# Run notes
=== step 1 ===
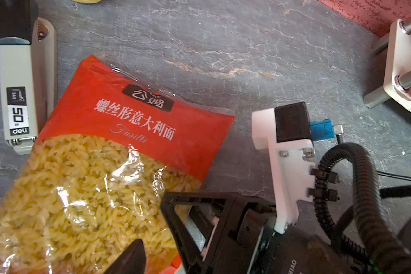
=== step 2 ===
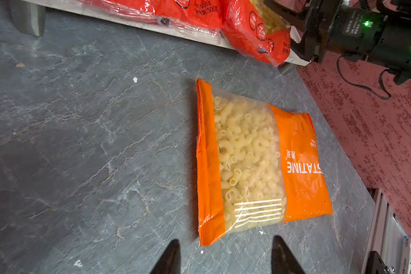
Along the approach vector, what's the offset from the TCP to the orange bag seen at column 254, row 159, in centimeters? 17.8 centimeters along the approach axis.
